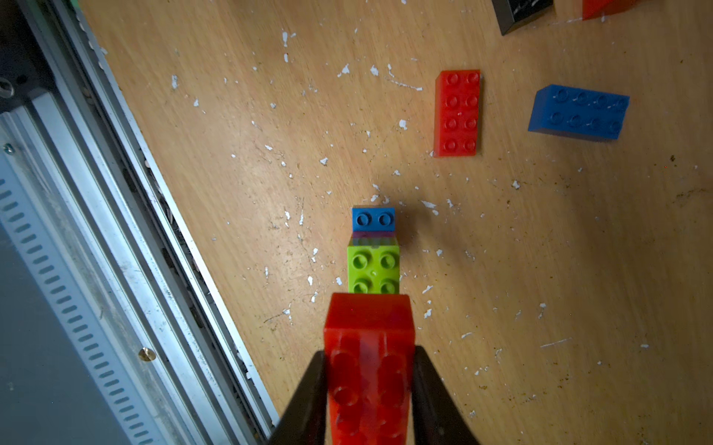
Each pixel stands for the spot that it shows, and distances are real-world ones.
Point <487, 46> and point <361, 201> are 16.4 centimetres apart.
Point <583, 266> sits 24.0 centimetres from the camera.
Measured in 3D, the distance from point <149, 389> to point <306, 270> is 22.7 centimetres.
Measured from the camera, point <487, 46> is 21.2 centimetres away.
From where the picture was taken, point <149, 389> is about 28.0 centimetres away.
